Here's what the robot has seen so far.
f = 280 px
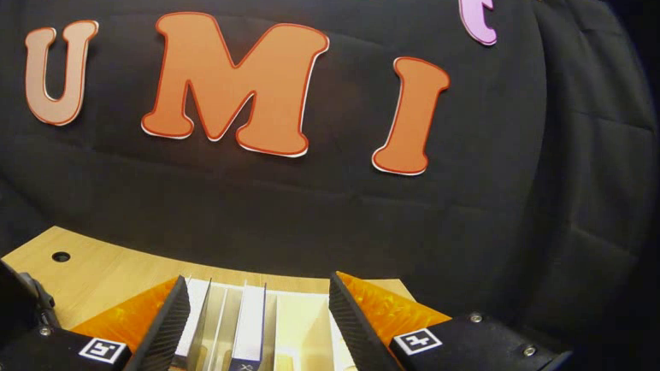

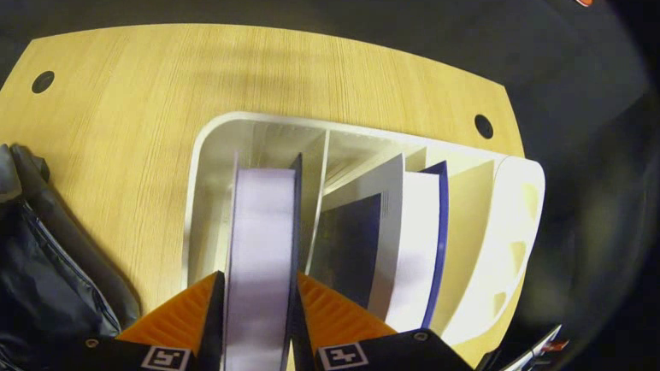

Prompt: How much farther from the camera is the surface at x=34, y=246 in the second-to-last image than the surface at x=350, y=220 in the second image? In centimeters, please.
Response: 20.9 centimeters

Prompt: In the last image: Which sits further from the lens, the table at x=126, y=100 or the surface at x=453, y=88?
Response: The surface at x=453, y=88

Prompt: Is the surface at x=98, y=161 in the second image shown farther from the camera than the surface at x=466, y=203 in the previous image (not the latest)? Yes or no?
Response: No

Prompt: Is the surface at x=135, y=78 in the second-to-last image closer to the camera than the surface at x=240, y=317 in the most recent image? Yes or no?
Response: No

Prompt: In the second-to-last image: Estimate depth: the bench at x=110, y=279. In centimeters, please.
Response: Roughly 45.1 centimeters

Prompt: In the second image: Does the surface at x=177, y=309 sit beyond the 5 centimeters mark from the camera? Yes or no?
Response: Yes

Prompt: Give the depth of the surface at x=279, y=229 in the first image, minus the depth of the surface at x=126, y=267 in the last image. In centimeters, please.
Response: 35.9 centimeters

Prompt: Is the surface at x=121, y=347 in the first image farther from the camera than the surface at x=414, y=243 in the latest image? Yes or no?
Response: No

